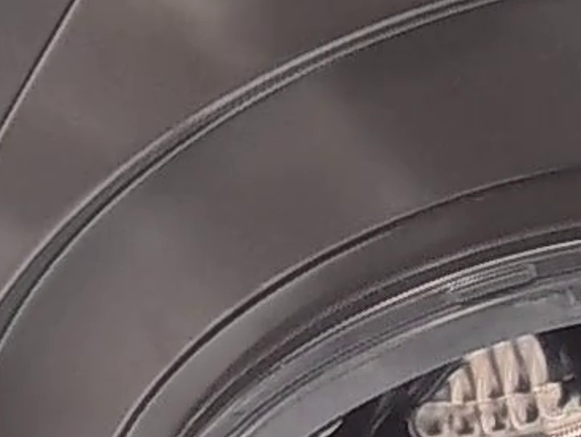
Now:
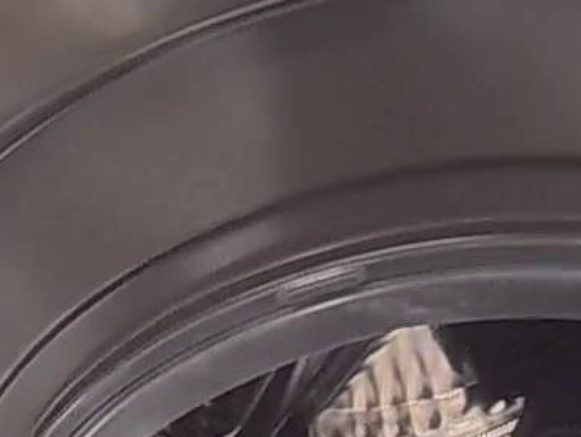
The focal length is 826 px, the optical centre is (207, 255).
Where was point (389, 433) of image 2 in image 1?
[487, 426]
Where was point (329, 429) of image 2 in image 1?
[428, 423]
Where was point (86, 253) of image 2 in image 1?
[249, 255]
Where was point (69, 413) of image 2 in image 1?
[222, 416]
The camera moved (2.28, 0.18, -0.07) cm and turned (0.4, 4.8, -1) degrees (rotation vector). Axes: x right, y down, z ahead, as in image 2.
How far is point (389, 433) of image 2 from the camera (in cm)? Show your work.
Match in image 1: (487, 426)
Lens distortion: too large to triangulate
Depth by eye ≈ 61.7 cm
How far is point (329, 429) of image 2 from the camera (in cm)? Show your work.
Match in image 1: (428, 423)
Lens distortion: too large to triangulate
Depth by eye ≈ 62.8 cm
